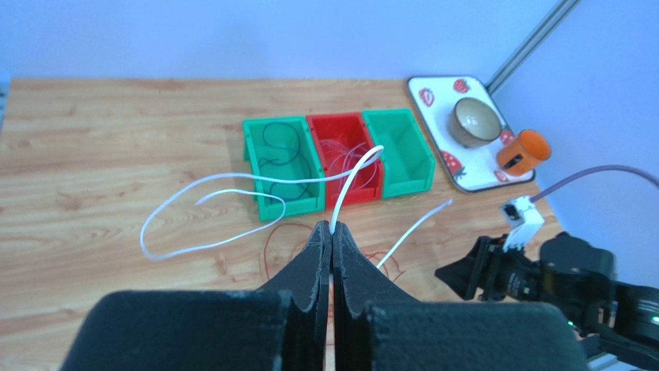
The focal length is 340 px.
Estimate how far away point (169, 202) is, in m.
0.579
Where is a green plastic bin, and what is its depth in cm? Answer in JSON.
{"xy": [408, 160], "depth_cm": 74.5}
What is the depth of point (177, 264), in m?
0.536
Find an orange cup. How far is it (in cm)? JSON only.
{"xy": [525, 153], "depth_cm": 75.8}
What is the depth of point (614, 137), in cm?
73.7
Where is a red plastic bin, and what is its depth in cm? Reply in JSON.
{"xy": [340, 132], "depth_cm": 71.8}
